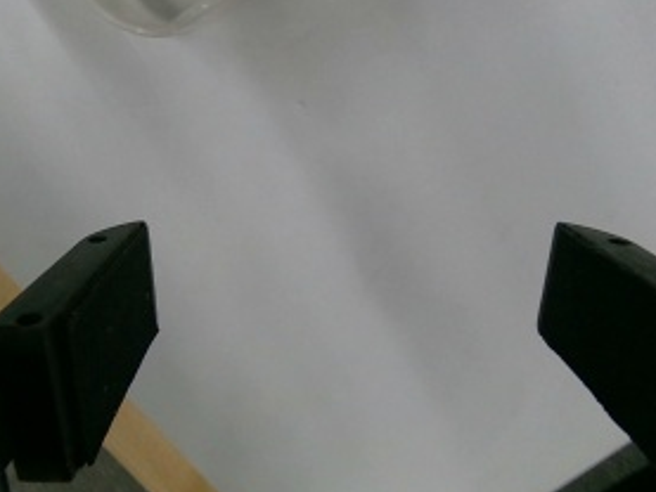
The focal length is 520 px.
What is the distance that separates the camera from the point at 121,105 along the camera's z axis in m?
0.21

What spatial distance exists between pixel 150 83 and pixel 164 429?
168mm

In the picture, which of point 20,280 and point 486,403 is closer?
point 20,280

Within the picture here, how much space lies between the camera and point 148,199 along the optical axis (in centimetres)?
22.1

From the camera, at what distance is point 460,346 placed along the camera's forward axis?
0.27 metres

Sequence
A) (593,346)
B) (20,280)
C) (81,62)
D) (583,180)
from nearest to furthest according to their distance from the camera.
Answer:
(593,346) < (81,62) < (20,280) < (583,180)

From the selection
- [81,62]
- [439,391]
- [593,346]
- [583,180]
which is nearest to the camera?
[593,346]

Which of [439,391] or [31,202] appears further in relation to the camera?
[439,391]

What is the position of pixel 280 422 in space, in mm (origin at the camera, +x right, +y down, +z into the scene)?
(-25, 91, 266)

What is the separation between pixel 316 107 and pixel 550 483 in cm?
25.3

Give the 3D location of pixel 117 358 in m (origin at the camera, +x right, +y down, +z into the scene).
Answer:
(-0.034, 0.018, 0.082)

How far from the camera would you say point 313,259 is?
241 mm

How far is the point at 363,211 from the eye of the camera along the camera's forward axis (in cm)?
23.8

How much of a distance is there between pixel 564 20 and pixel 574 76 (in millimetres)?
25

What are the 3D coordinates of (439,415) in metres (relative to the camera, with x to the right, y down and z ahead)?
(0.059, 0.090, 0.279)

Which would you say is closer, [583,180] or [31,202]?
[31,202]

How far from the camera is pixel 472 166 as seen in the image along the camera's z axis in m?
0.24

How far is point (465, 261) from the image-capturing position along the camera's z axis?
25.3 cm

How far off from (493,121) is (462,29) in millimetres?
43

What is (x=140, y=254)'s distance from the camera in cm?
9.2

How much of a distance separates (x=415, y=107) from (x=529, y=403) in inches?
6.80

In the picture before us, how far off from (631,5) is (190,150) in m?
0.20

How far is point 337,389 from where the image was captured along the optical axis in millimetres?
265
